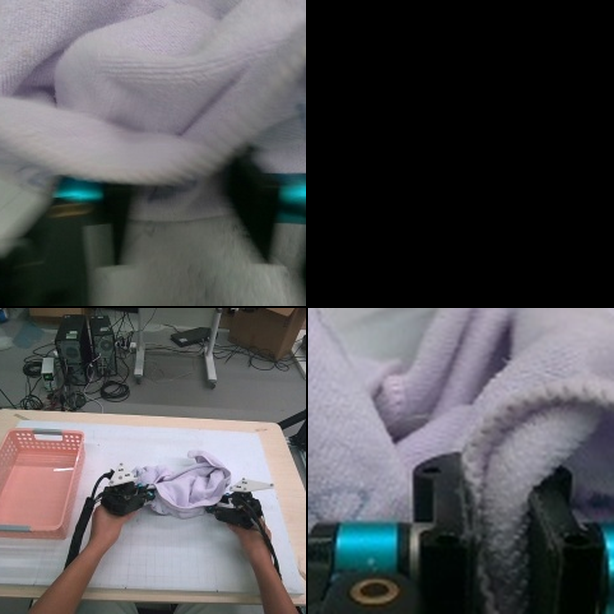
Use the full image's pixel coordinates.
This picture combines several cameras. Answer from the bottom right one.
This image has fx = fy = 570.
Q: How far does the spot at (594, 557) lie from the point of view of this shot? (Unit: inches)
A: 3.1 inches
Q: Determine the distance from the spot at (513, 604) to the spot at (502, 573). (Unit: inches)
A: 0.2 inches
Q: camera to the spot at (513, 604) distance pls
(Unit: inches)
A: 3.6 inches
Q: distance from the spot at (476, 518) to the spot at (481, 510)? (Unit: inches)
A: 0.1 inches
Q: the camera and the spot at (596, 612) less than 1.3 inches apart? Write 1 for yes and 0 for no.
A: 0
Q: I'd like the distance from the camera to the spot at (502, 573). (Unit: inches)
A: 3.6 inches
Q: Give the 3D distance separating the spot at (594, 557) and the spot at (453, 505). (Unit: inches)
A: 0.9 inches
